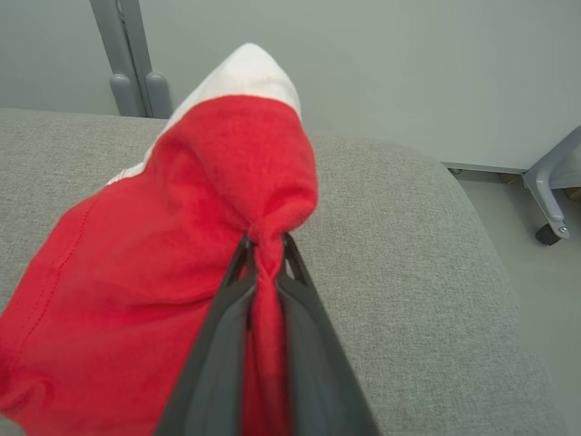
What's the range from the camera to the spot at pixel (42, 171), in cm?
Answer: Roughly 21.3 cm
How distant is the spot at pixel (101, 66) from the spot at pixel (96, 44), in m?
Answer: Roughly 0.038 m
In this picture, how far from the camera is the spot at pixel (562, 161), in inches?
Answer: Roughly 30.9 in
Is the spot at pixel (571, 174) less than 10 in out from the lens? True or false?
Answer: False
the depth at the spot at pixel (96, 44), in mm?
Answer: Roughly 437 mm
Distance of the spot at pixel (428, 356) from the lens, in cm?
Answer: Roughly 20.9 cm
